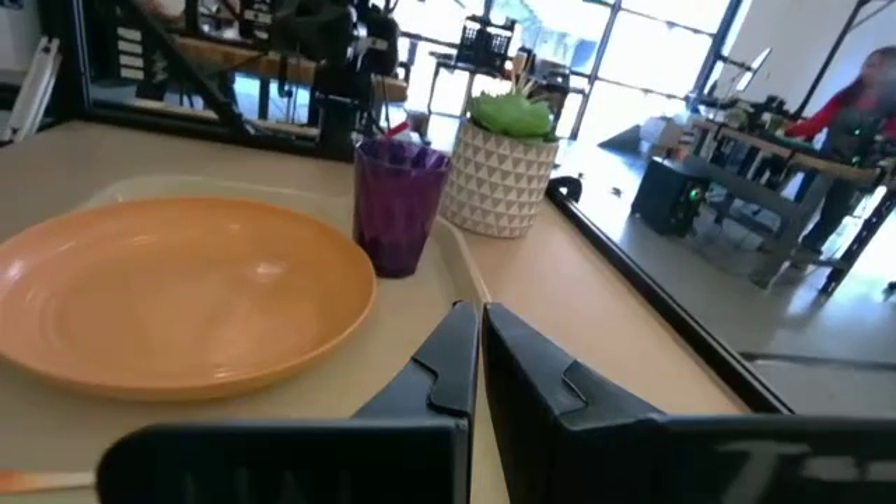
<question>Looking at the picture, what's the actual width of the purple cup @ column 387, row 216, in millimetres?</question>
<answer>75 mm</answer>
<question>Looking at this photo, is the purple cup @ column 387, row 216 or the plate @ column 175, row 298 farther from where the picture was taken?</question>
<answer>the purple cup</answer>
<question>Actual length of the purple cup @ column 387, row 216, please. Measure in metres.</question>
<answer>0.135 m</answer>
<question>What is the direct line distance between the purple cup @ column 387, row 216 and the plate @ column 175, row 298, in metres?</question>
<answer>0.182 m</answer>
